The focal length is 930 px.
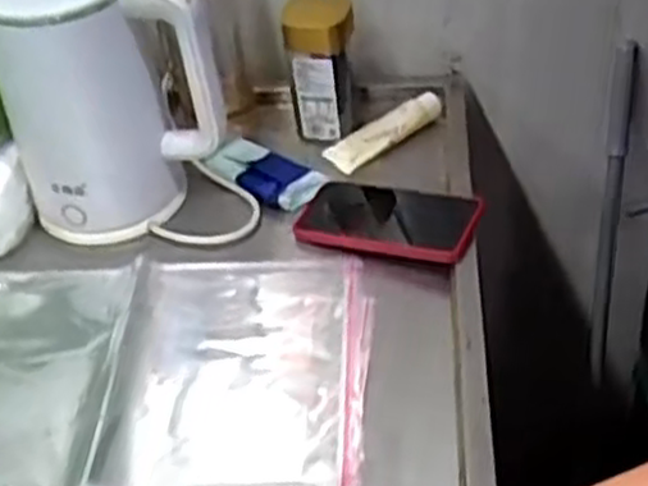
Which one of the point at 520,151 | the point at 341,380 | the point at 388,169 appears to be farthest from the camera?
the point at 520,151

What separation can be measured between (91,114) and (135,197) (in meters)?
0.093

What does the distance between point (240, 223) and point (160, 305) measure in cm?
15.7

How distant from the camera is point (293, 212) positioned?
893 millimetres

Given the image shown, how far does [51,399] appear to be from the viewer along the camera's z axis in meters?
0.740

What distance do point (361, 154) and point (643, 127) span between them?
321mm

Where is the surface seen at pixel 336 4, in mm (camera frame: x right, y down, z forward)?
(11, -222, 859)

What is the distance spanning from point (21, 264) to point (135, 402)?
0.213m

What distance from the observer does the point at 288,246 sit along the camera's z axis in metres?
0.849

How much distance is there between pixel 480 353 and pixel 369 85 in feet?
1.356

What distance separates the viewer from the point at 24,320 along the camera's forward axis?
2.667 ft

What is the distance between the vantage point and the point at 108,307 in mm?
814

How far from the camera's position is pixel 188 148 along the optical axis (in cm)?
84.9

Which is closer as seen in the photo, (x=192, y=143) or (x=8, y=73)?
(x=8, y=73)

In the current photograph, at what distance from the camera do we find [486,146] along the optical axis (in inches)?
40.95

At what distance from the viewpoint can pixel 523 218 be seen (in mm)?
1107

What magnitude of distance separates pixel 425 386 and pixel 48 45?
1.332 feet

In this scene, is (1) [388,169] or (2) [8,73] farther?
(1) [388,169]

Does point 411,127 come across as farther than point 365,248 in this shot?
Yes

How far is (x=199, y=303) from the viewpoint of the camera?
80.3 centimetres

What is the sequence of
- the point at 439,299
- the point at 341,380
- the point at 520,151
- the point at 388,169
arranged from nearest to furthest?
the point at 341,380 < the point at 439,299 < the point at 388,169 < the point at 520,151

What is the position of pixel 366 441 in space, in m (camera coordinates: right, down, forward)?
(0.032, 0.147, 0.692)

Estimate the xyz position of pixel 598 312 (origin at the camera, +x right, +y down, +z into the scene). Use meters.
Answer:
(0.353, 0.090, 1.192)
